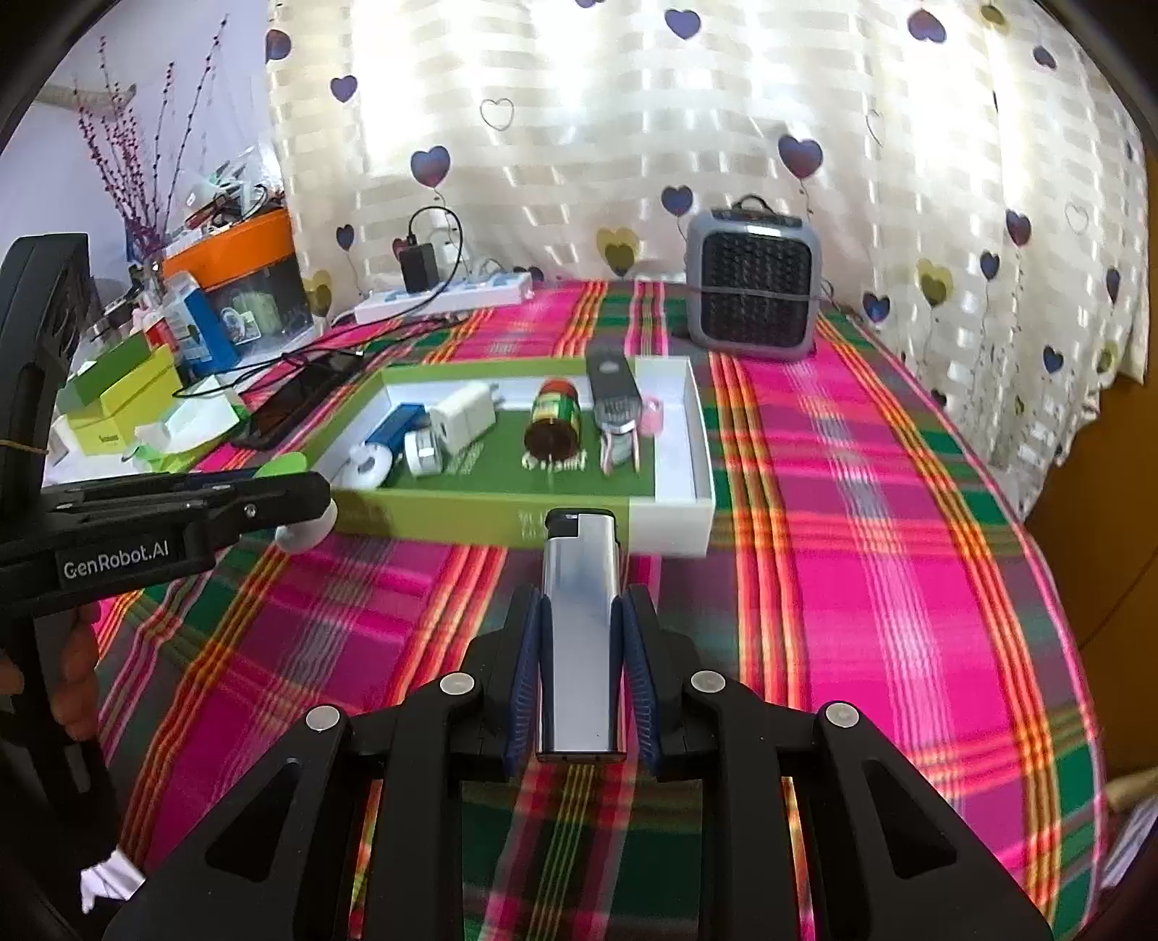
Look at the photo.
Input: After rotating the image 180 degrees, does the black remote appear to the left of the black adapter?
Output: yes
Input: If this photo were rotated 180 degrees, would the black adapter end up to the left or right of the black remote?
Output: right
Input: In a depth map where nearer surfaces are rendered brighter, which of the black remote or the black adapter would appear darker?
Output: the black adapter
